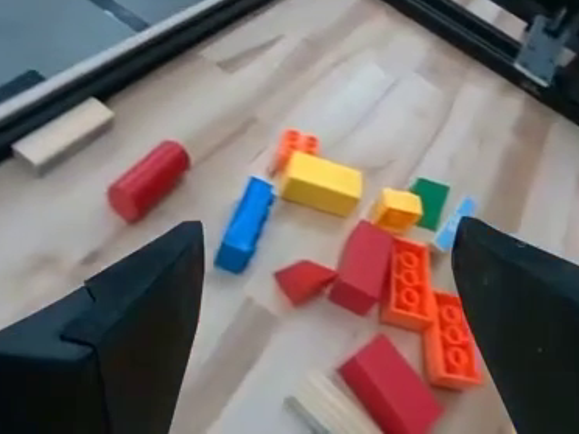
Making a two-panel strip of the wooden block at (66,136) and the orange brick at (408,308) arranged as they are in the photo, which panel goes on the left, the wooden block at (66,136) or the orange brick at (408,308)?
1. the wooden block 2. the orange brick
1
Suppose a bug flipped the camera feed horizontally. Would the blue brick at (238,245) then show up to the left or right of the red block at (148,179)?
1. right 2. left
2
From the camera's view, which side of the gripper is the wooden block at (66,136) on, right or left?
1. right 2. left
2
To put the red block at (148,179) dead centre, is aiming the camera a bit more to the left the correct fix?
1. no 2. yes
2
If the photo were rotated 90 degrees clockwise, which would be further right: the blue brick at (238,245) or the red block at (148,179)?
1. the blue brick 2. the red block
2
